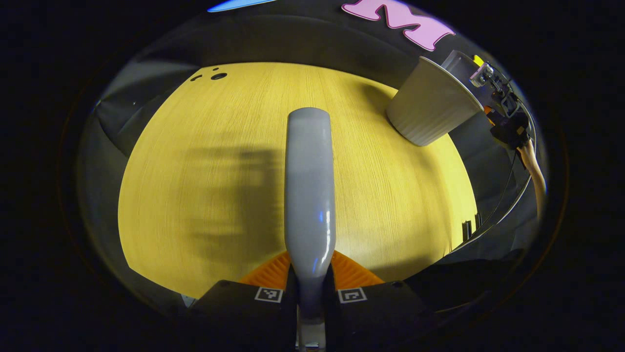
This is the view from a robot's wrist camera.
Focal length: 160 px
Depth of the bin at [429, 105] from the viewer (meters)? roughly 0.239 m
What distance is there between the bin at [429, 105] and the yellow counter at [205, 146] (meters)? roughly 0.477 m
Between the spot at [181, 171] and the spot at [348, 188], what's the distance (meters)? roughly 0.303 m
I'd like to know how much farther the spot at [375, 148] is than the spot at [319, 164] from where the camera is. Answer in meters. roughly 0.217 m
